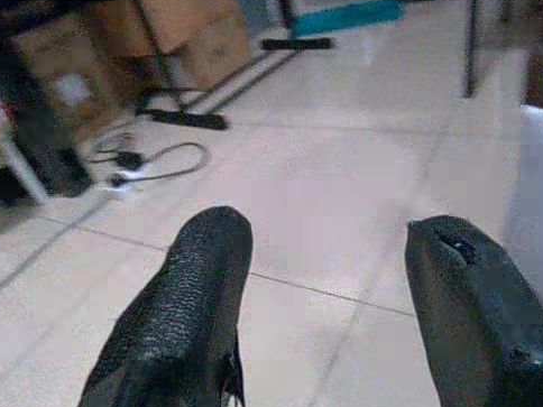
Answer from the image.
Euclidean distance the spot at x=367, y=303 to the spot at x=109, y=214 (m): 0.731
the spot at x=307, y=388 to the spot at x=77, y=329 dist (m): 0.482
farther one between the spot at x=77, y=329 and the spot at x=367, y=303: spot at x=77, y=329
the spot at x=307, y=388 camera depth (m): 0.691
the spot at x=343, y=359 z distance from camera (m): 0.714
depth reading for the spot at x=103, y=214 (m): 1.205
